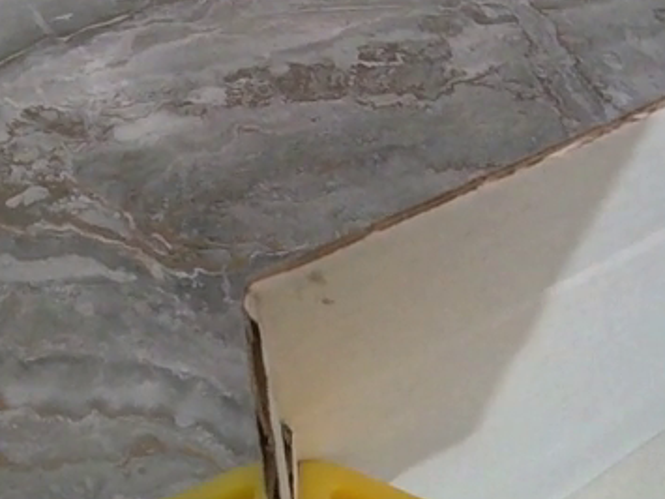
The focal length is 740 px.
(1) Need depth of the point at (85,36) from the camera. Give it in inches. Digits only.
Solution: 13.5
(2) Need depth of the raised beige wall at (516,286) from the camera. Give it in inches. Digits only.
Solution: 3.7
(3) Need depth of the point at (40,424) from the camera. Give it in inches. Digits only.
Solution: 9.1
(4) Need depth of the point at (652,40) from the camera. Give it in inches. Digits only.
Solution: 16.0
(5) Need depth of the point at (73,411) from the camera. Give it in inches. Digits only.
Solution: 9.3
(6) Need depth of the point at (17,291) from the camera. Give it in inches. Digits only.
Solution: 10.2
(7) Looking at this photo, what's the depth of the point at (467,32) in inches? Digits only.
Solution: 15.2
